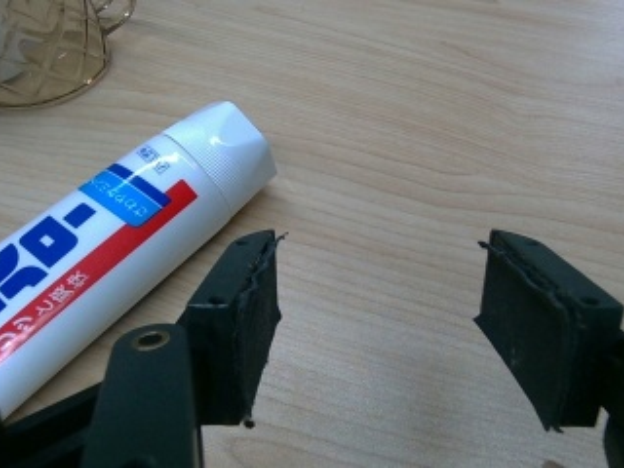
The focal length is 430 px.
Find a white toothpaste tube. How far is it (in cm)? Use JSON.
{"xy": [34, 299], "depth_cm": 12.1}
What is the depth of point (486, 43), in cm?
24.0
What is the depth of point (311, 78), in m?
0.221
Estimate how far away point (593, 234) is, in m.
0.168
